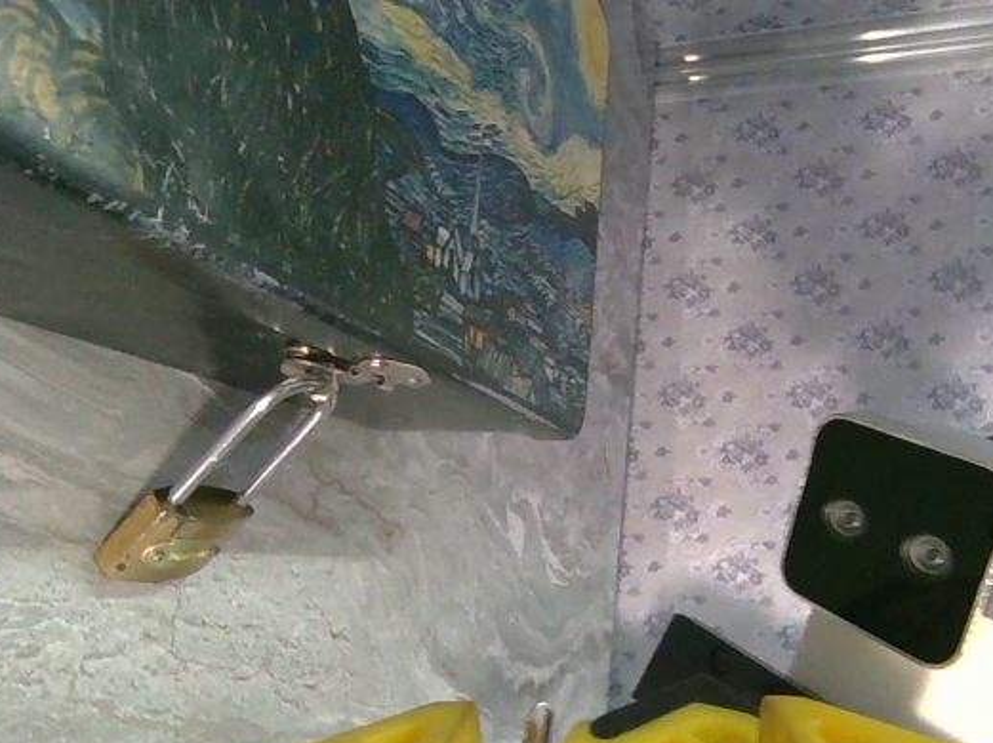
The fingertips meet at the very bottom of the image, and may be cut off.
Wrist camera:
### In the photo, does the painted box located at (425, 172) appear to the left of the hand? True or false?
True

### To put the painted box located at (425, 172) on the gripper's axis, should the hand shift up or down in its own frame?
up

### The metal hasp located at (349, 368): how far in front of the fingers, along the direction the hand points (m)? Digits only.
0.100

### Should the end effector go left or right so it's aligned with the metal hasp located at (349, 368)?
left

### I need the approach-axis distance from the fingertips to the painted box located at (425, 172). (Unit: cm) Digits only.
12.0

